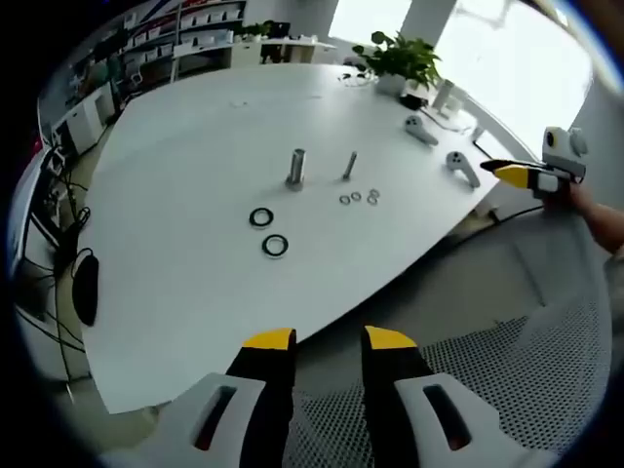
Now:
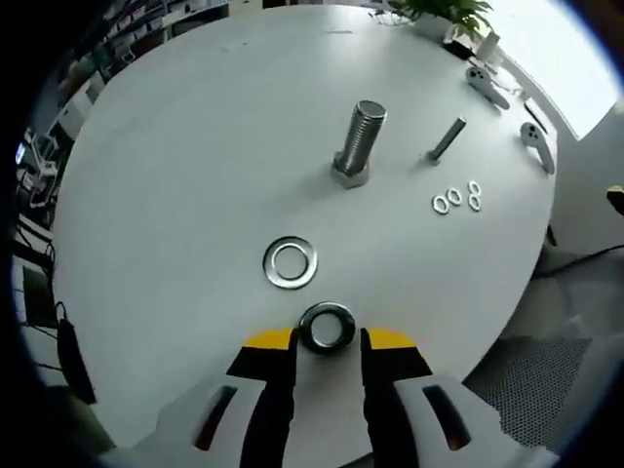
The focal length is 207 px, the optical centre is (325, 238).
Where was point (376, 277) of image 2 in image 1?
[303, 228]
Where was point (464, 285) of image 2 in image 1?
[360, 239]
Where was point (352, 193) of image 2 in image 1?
[294, 194]
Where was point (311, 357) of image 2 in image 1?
[267, 261]
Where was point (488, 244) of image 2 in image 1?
[383, 221]
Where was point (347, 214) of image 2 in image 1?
[291, 201]
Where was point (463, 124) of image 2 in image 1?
[355, 156]
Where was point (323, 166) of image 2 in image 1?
[281, 181]
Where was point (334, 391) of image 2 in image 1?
[278, 282]
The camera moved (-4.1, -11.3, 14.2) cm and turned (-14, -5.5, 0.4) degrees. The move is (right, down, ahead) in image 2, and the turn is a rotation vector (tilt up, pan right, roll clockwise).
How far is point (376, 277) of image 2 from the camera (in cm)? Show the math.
Same point in image 1: (303, 228)
Lens distortion: small
Corrected for the turn = (303, 228) rotated by (14, 5.5, -0.4) degrees = (322, 176)
Disparity in y = 176 - 277 = -101 px
Pixels from centre = 176 - 238 = -62 px
Depth = (focal length * move down - pixels from centre * move ahead) / disparity = (207 * (-11.3) - (-62) * 14.2) / (-101) = (-2339.1 - (-880.4)) / (-101) = -1458.7 / (-101) = 14.4 cm
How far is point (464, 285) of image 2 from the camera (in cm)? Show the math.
Same point in image 1: (360, 239)
Lens distortion: too large to triangulate
Depth ≈ 14.7 cm
